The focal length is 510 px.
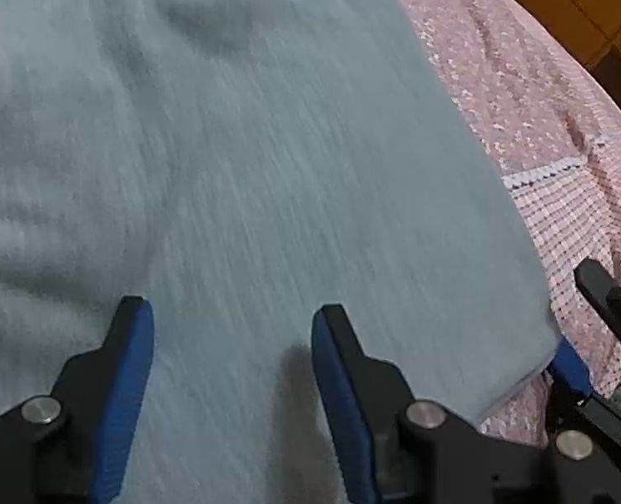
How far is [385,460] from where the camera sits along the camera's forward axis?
78 mm

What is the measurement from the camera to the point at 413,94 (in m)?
0.246

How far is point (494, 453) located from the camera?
0.259 ft

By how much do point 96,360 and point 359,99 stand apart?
16.4 centimetres

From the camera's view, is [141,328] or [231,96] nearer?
[141,328]

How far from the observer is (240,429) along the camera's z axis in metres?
0.127

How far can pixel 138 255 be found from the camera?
12.8cm

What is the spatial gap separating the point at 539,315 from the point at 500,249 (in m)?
0.040

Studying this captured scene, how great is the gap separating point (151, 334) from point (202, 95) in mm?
88

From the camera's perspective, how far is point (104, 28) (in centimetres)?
14.7

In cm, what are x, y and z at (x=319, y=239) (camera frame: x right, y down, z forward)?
(0.3, -0.4, 17.1)

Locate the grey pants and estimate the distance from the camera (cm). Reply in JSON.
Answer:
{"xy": [17, 183], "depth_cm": 10.8}

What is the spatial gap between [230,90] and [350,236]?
0.067m

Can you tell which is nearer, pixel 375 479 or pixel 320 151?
pixel 375 479

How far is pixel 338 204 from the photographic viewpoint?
7.18 inches

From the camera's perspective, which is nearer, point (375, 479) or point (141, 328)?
point (375, 479)

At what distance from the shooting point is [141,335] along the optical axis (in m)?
0.106

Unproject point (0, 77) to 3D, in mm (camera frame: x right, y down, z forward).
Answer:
(-80, -44, 110)
